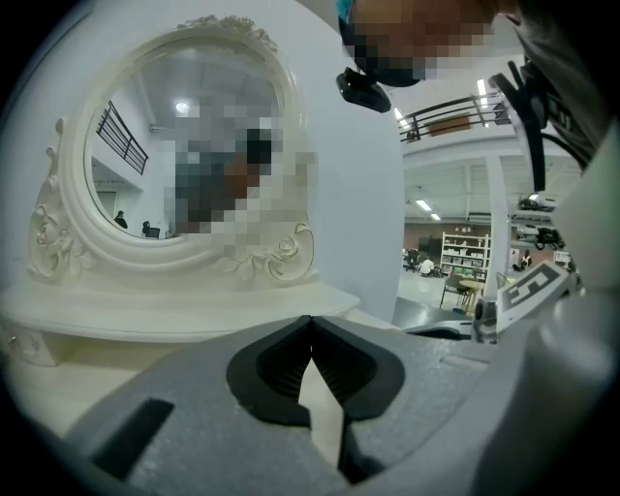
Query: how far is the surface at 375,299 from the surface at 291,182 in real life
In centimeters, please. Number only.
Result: 61.1
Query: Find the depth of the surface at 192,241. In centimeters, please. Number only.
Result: 19.9
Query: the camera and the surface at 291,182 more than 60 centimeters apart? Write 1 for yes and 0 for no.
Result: 0
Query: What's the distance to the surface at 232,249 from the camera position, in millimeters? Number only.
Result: 248
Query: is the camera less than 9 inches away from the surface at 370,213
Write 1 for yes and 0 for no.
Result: 0
